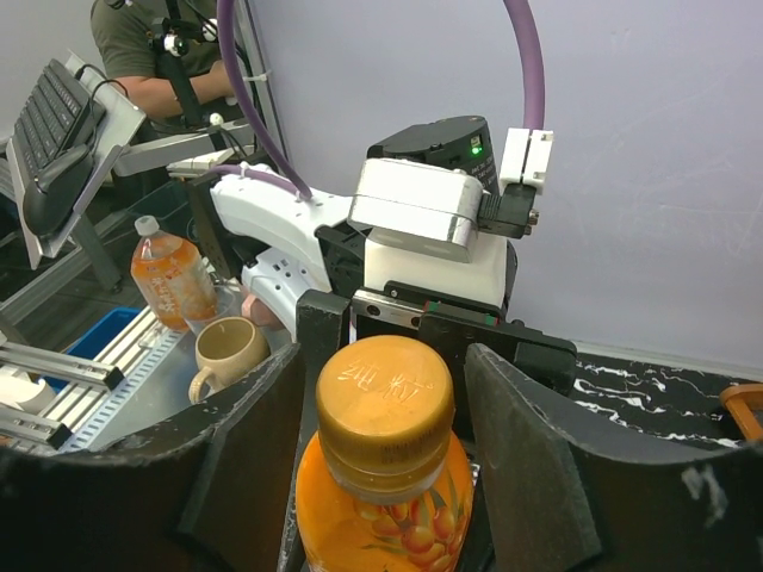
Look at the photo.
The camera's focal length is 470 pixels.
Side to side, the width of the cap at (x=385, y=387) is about 3.6 cm.
